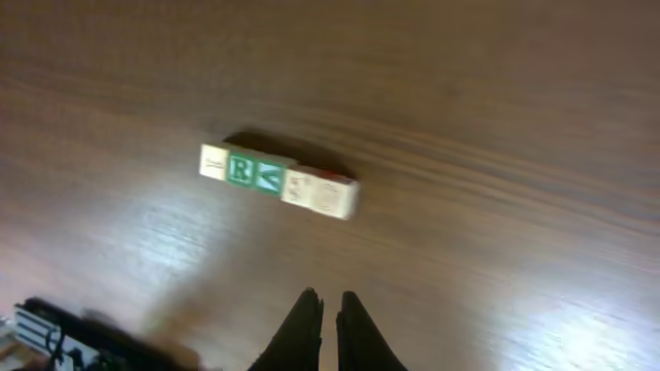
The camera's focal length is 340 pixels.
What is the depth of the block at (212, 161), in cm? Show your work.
Actual span ≈ 2.9 cm
Endpoints: (211, 176), (215, 147)
Apparent span = √((215 - 211)² + (176 - 147)²) = 29 px
Distance from the camera = focal length × actual span / apparent span = 340 × 2.9 / 29 = 34.0 cm
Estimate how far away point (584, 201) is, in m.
0.251
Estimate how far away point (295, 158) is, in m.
0.322
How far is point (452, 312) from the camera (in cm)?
30.1
